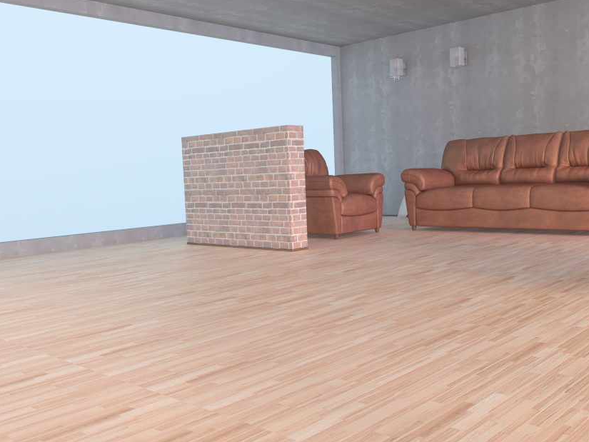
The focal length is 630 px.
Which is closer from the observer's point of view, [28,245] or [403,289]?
[403,289]

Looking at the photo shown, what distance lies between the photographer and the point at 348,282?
3.74 metres

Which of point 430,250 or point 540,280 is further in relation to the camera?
point 430,250

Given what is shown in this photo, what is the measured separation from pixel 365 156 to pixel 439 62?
165cm

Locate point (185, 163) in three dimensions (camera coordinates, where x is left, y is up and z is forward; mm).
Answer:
(1065, 560, 6193)

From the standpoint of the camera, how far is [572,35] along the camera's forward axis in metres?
7.22

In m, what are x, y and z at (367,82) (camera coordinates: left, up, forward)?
(-1.03, 1.96, 9.09)

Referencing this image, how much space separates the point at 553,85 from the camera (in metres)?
7.40

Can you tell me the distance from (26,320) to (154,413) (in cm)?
154

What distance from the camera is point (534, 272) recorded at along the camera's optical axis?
3.85m

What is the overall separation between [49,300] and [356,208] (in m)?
3.50

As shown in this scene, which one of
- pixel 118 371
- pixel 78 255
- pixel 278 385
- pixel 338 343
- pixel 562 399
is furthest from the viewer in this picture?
pixel 78 255

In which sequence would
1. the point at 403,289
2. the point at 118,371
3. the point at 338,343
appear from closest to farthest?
the point at 118,371 → the point at 338,343 → the point at 403,289

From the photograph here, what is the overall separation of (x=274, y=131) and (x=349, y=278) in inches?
75.5

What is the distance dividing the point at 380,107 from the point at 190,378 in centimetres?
740

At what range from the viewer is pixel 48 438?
159cm

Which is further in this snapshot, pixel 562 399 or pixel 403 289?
pixel 403 289

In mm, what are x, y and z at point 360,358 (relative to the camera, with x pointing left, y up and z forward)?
(-231, -479, 2208)

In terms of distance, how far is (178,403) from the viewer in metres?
1.82

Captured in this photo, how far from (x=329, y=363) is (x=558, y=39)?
21.1 feet

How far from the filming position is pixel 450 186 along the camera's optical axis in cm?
652

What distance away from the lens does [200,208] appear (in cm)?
611

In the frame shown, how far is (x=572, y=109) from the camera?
7282mm
